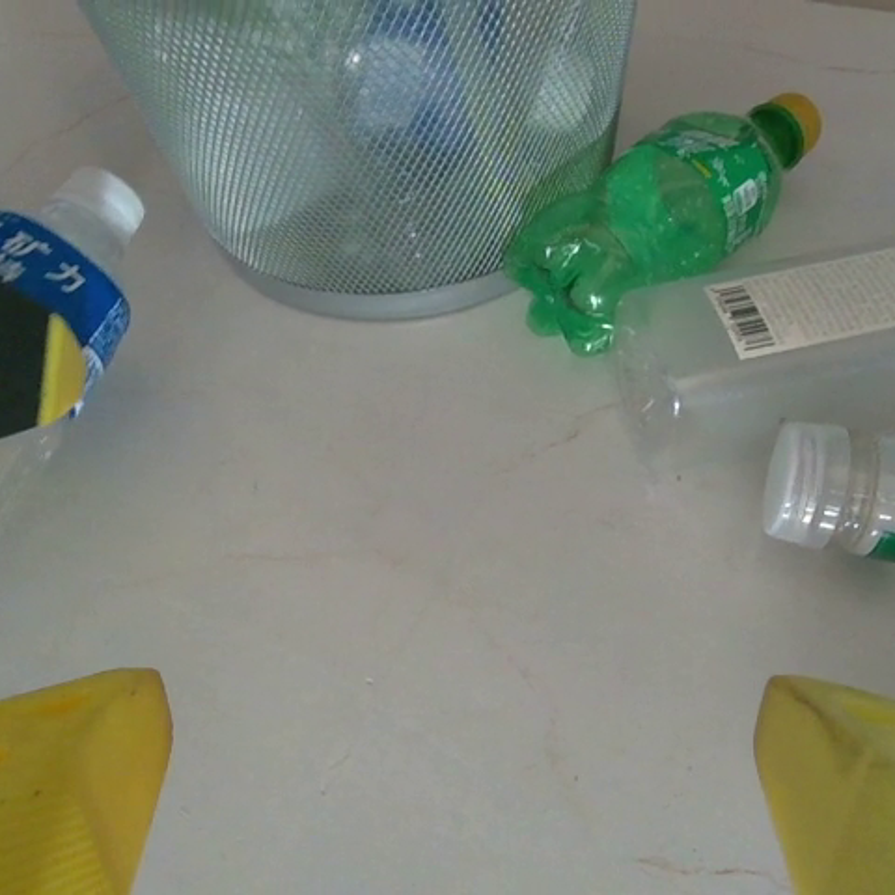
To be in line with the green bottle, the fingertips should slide 3 inches right.
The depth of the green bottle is 11 inches.
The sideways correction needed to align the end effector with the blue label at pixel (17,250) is 6 inches left.
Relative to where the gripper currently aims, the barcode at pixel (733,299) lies 4 inches right and 0 inches up.
